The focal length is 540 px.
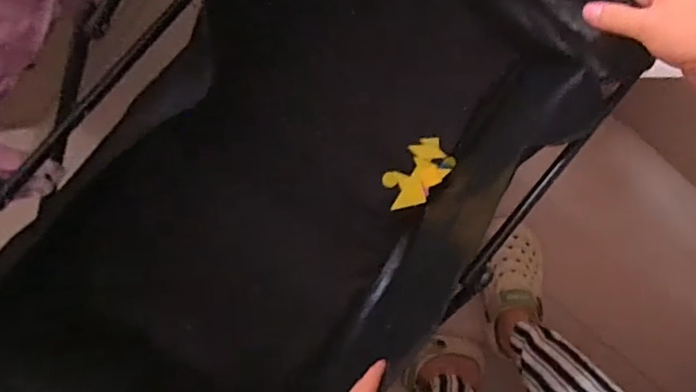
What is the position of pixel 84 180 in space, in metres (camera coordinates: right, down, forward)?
(-0.272, -0.018, 0.606)

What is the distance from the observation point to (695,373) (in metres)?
0.942

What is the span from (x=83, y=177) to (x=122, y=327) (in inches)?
7.17

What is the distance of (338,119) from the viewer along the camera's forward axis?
2.340 feet

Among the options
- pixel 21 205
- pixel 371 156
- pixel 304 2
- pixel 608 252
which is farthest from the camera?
pixel 608 252

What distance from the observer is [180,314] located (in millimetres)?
683

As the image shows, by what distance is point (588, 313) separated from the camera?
0.962 m

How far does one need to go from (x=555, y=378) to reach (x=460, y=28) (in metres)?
0.473

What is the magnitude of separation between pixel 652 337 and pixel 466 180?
563 mm

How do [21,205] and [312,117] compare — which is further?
[312,117]

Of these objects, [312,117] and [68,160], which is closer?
[68,160]

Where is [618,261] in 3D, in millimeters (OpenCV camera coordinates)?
(495, 120, 934)

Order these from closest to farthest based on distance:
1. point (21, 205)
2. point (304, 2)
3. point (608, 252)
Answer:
point (21, 205) → point (304, 2) → point (608, 252)

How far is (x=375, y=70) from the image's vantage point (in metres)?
0.704

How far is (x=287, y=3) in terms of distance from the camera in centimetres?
65.1

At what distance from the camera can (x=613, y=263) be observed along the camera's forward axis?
936 millimetres

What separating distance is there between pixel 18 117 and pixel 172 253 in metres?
0.211

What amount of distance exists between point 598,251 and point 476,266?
1.732 feet

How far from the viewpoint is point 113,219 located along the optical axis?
24.86 inches

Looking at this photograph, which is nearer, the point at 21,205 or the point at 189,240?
the point at 21,205

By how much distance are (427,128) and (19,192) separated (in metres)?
0.460

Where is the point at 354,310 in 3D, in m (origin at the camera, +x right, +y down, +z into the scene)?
(0.012, 0.149, 0.720)

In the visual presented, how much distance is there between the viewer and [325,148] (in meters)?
0.714
